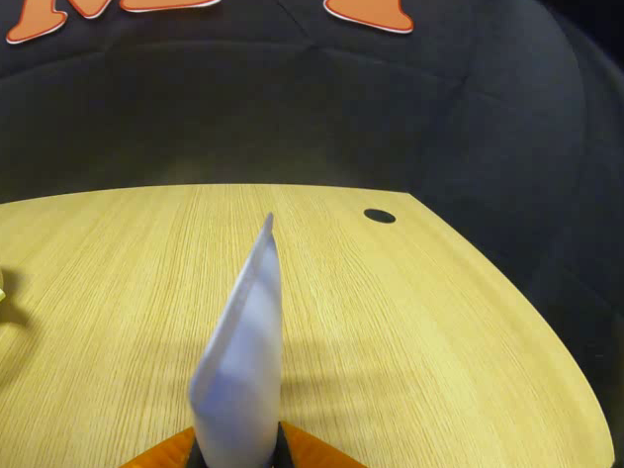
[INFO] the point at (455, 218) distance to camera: 0.67 m.
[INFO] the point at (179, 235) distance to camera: 0.39 m.
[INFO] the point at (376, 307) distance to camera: 0.31 m.
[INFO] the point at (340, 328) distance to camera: 0.27 m.
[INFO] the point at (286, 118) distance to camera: 0.51 m.
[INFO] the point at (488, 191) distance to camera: 0.61 m.
